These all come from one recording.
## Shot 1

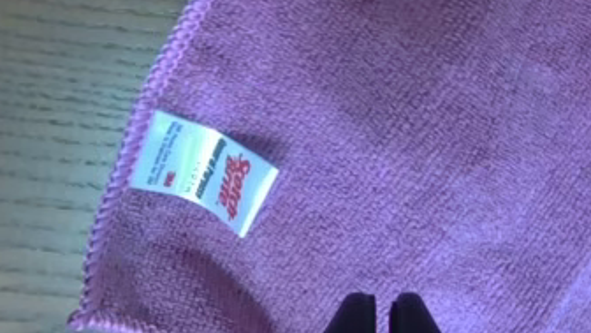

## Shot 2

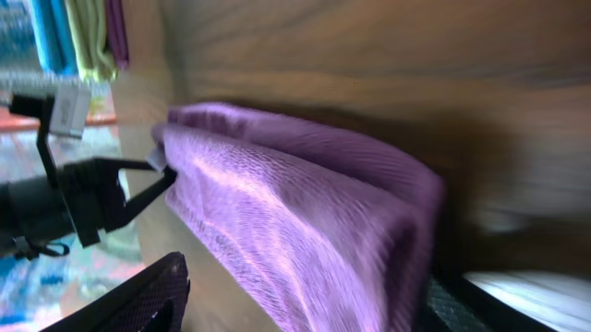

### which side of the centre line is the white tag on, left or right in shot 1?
left

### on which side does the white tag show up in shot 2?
left

